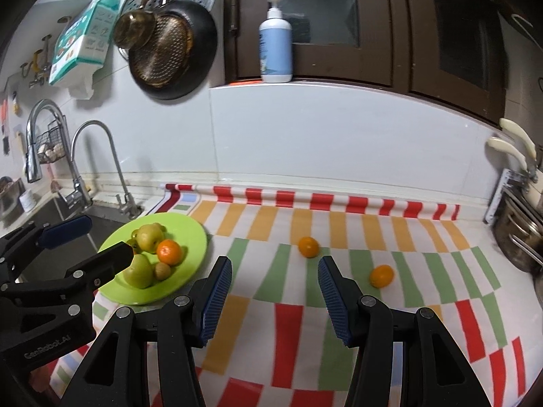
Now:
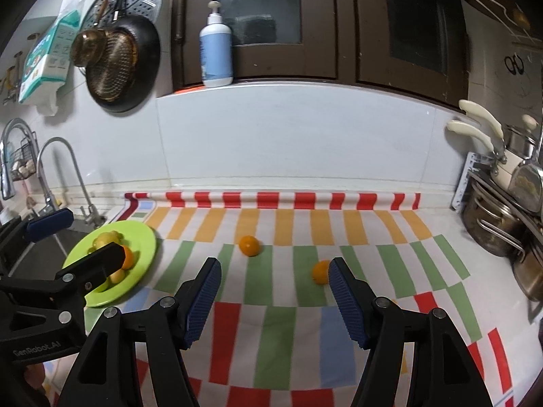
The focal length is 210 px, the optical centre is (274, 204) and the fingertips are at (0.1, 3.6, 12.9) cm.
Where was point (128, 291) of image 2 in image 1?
[175, 288]
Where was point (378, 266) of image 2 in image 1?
[425, 273]
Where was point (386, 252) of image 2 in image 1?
[431, 260]
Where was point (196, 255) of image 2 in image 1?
[251, 254]
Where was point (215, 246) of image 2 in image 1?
[271, 246]
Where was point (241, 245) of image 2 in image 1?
[300, 246]
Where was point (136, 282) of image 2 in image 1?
[186, 279]
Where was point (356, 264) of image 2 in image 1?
[406, 270]
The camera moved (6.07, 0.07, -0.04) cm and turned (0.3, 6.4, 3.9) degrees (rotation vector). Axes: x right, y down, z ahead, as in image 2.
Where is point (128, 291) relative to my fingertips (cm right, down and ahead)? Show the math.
In image 1: (175, 288)
Lens distortion: too large to triangulate
Estimated depth ≈ 24.3 cm
Right of the camera ≈ -22.3 cm
Down from the camera ≈ 13.2 cm
From the fingertips = (right, down, depth) - fingertips = (-22.3, 13.2, 24.3) - (0.1, 3.6, 12.9) = (-22.4, 9.6, 11.4) cm
Would the fingertips close on that exact spot? no
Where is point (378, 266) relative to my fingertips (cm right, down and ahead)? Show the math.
In image 1: (425, 273)
Lens distortion: too large to triangulate
Estimated depth ≈ 29.2 cm
Right of the camera ≈ 16.4 cm
Down from the camera ≈ 9.7 cm
From the fingertips = (right, down, depth) - fingertips = (16.4, 9.7, 29.2) - (0.1, 3.6, 12.9) = (16.3, 6.1, 16.3) cm
Would the fingertips close on that exact spot? no
